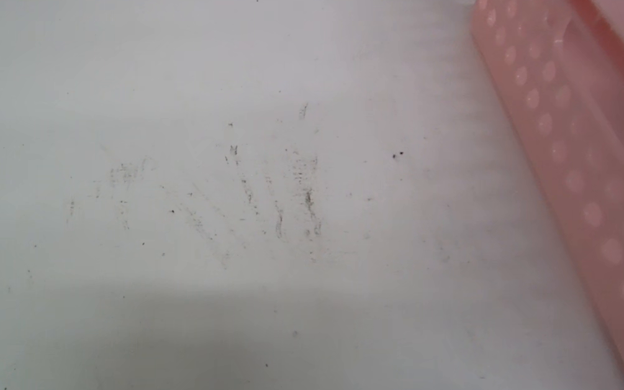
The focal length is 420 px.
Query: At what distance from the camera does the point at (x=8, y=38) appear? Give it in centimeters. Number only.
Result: 27.3
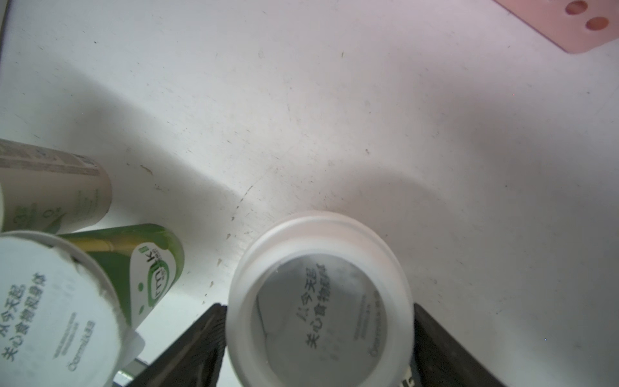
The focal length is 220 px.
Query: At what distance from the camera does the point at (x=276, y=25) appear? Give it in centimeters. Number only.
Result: 14.1
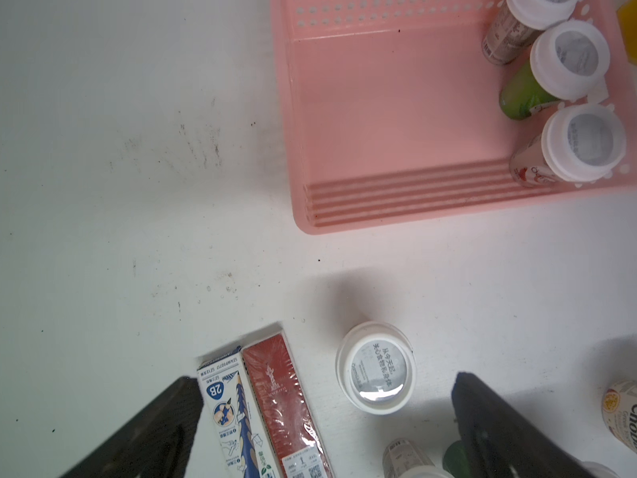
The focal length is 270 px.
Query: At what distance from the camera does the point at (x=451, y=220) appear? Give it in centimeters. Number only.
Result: 31.4
